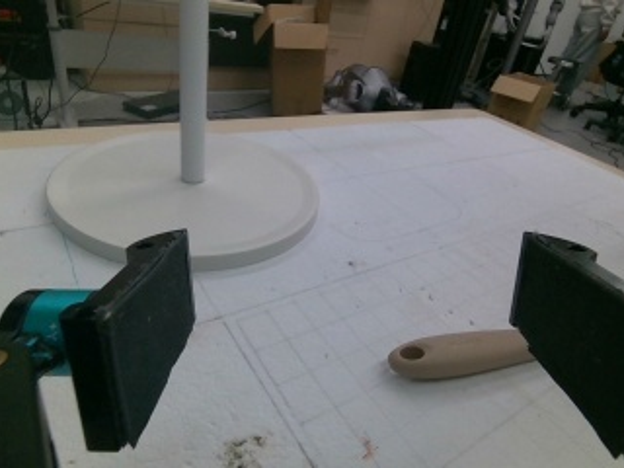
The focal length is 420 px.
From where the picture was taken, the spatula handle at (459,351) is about 23 centimetres away.
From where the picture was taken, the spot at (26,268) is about 25 centimetres away.
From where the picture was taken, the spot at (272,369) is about 22 centimetres away.
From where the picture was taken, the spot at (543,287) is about 9 centimetres away.
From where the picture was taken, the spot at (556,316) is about 8 centimetres away.
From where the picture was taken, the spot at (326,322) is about 25 centimetres away.
